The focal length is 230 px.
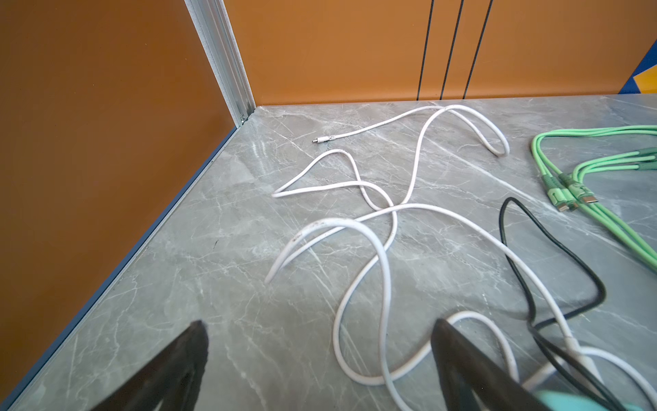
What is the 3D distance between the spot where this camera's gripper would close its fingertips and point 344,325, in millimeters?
79

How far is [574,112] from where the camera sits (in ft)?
0.958

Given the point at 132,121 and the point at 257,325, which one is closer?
the point at 257,325

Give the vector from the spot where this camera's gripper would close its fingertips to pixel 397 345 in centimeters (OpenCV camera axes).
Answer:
(5.0, 3.9, 5.7)

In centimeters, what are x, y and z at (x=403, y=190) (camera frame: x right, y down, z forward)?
(8.7, -1.0, 24.4)

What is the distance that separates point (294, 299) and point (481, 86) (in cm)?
42.2

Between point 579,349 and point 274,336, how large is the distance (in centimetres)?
18.5

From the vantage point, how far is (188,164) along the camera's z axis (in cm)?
35.4

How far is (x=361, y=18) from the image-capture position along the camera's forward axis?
0.350 meters

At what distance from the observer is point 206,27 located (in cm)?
37.3

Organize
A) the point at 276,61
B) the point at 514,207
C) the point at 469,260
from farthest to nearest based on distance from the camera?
the point at 276,61
the point at 514,207
the point at 469,260

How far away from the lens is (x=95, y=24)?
0.239m

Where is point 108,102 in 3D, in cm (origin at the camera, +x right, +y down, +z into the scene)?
(-23.2, -10.1, 25.0)

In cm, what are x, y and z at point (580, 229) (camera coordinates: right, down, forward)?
(21.2, 2.2, 18.8)

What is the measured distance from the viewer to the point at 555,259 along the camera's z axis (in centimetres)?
17.5

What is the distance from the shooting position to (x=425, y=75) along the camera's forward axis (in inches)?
15.03

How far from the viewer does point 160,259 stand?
227mm

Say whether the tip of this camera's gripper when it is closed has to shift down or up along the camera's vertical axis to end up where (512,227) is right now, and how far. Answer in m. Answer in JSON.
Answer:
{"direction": "up", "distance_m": 0.029}

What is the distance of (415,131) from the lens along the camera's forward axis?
312mm

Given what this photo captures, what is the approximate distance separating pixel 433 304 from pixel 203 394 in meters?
0.165

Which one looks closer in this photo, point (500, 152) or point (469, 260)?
point (469, 260)

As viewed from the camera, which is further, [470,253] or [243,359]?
[470,253]

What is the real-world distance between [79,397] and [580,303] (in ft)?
1.133

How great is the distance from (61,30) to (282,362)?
0.335m

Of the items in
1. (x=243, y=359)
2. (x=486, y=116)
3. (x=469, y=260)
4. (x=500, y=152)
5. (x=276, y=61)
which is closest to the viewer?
(x=243, y=359)

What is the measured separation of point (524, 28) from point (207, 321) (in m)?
0.502

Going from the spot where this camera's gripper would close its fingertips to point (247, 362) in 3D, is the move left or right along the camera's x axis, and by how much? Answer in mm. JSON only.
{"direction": "left", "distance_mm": 51}
